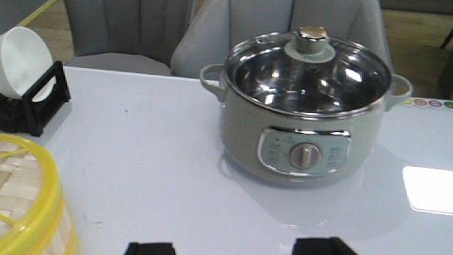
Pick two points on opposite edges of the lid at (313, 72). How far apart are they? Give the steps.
Actual size: about 23.7 cm
Opposite edges: (225, 72), (389, 72)
Size in the image = 389 - 225 = 164 px
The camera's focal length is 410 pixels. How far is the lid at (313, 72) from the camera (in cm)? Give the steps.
Depth = focal length * actual size / size in the image = 410 * 23.7 / 164 = 59.2 cm
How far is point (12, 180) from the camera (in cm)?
39.5
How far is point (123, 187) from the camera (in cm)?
60.5
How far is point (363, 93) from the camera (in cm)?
57.5
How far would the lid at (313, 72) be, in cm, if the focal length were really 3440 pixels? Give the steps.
Depth = focal length * actual size / size in the image = 3440 * 23.7 / 164 = 497.1 cm
